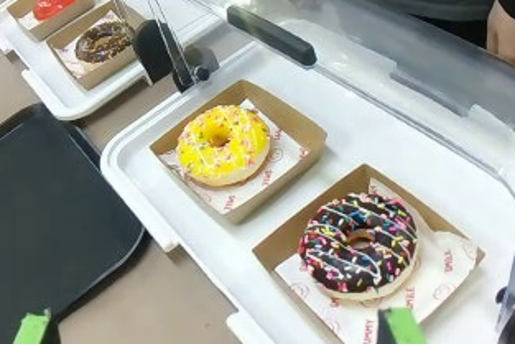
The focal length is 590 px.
- Tell me the width of the donut @ (356, 251) in the real world.
a. 24.2 cm
b. 39.2 cm
c. 9.2 cm
d. 14.9 cm
- c
- Please compute the straight-line distance between the small brown cardboard holder @ (305, 137) and the donut @ (356, 251).
a. 15.9 cm
b. 28.5 cm
c. 90.7 cm
d. 50.8 cm
- a
- In this picture, how far from the camera is the donut @ (356, 251)?
a. 65.8 cm
b. 43.5 cm
- b
